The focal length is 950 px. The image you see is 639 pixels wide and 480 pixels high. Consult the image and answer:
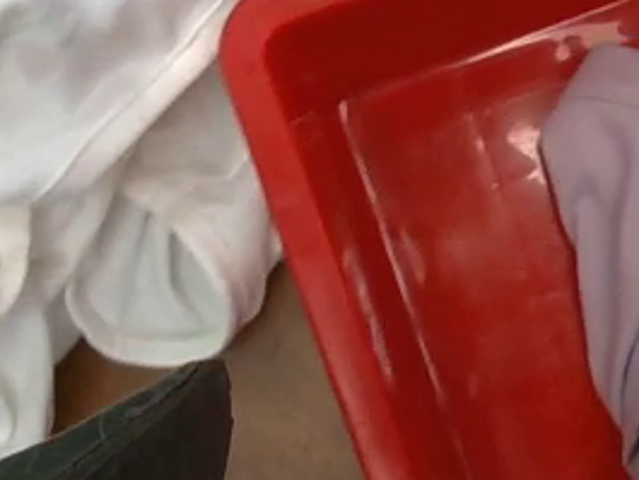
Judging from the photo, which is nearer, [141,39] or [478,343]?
[141,39]

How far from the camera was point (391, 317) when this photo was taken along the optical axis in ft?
1.02

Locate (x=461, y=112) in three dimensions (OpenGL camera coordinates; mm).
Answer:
(50, 44, -329)

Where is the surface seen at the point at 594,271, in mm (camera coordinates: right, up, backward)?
(88, -10, -297)

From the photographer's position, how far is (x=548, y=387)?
0.32 meters

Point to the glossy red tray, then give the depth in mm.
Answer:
[324,227], 259 mm

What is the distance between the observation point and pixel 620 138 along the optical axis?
0.962 feet

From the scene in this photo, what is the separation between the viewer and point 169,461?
0.12 m

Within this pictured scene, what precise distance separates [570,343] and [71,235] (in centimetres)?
16.3

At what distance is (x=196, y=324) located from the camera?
0.31 m

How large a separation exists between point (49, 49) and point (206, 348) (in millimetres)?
102

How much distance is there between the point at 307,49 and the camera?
28.4 cm

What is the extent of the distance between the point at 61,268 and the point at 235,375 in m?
0.08

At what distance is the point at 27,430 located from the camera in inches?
12.15

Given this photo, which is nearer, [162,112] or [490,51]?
[162,112]

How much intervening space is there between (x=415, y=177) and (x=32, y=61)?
0.411 ft

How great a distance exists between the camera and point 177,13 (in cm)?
28.6

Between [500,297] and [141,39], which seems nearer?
[141,39]
